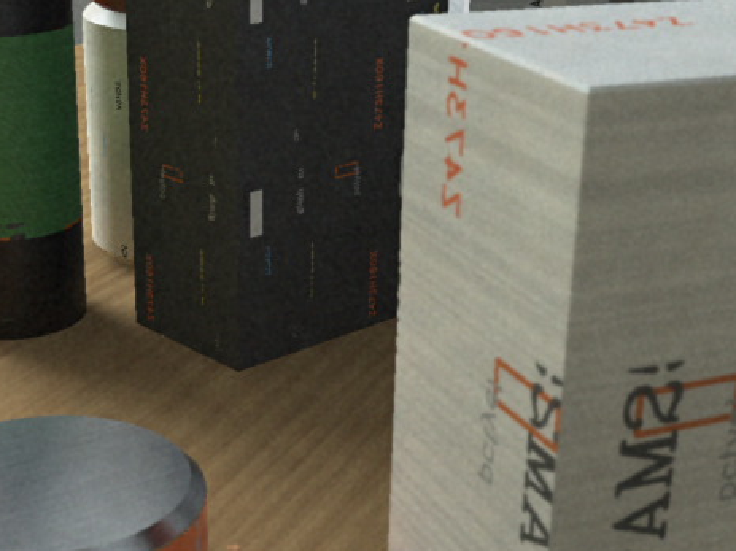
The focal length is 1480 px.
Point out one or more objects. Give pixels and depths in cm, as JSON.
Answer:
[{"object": "can", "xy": [32, 537], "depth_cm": 36.0}, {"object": "box", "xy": [269, 110], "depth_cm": 51.6}]

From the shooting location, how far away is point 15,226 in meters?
0.547

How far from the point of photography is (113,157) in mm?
621

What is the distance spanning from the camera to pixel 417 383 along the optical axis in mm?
285

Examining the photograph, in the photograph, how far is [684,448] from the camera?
251 mm

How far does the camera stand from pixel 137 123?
1.800 ft

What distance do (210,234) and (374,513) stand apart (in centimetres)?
13.5

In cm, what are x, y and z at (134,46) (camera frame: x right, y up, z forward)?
(-8.4, 8.2, 53.9)

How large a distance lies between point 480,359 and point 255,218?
27.4 centimetres

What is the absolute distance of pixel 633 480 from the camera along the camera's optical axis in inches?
9.80

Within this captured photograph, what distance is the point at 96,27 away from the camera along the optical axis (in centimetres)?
60.8

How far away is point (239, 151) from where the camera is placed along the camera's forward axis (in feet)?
1.677

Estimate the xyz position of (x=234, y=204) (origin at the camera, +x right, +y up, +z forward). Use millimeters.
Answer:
(-46, 25, 518)
